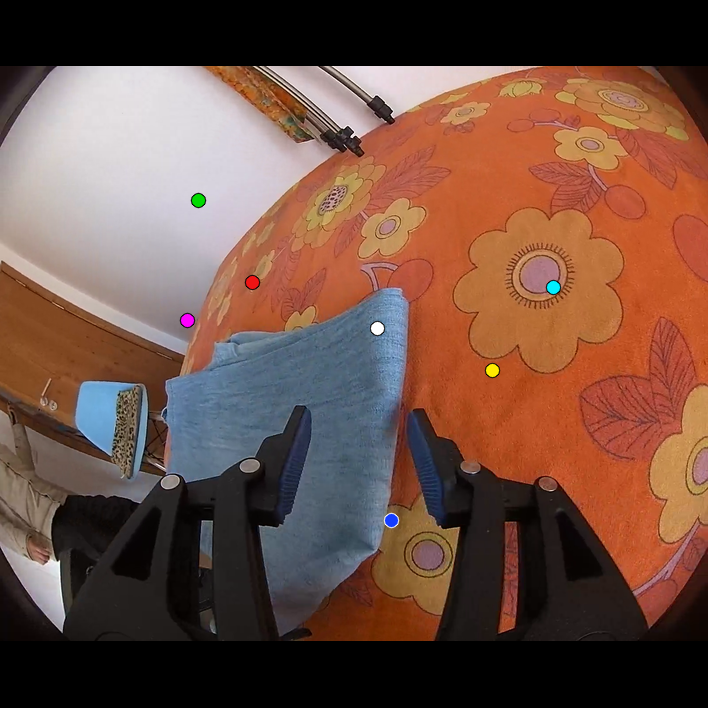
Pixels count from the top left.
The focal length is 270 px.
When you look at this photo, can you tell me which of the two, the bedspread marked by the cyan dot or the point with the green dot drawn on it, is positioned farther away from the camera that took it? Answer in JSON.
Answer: {"answer": "point with the green dot drawn on it"}
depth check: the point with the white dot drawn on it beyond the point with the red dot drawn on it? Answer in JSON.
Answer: {"answer": false}
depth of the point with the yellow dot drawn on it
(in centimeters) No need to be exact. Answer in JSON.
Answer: {"answer_cm": 12}
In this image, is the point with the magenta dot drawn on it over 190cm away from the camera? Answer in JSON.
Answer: {"answer": false}
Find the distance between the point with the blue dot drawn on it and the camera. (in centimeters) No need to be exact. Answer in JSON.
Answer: {"answer_cm": 13}
